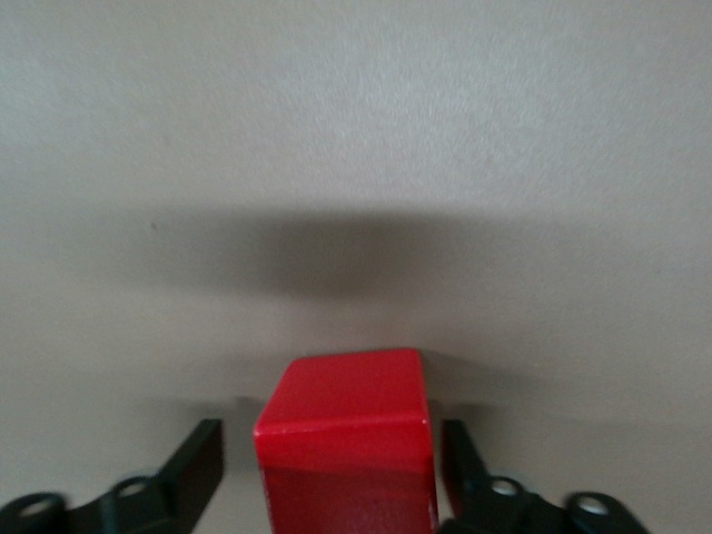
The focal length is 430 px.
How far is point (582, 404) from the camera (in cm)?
16.1
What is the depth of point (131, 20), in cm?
14.3
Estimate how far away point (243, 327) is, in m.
0.16
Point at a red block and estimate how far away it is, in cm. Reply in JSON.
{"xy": [345, 445], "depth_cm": 11.7}
